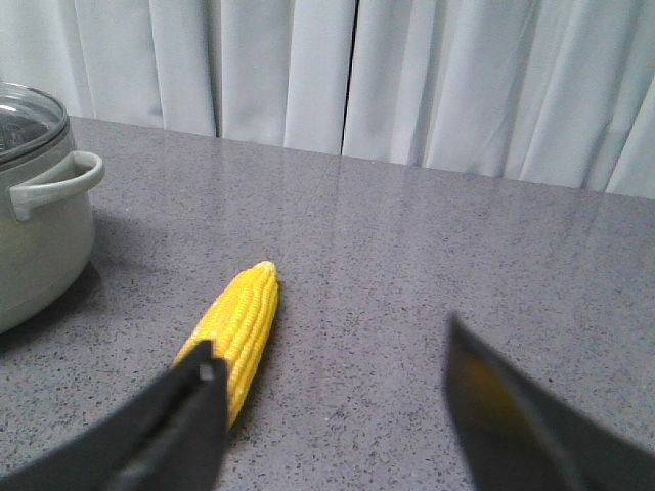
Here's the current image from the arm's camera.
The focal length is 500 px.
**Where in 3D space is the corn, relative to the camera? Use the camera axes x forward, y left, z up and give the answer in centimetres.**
34.8, 6.0, -6.1

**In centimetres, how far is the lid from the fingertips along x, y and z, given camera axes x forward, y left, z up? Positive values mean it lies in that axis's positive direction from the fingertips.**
30.8, 24.6, 12.9

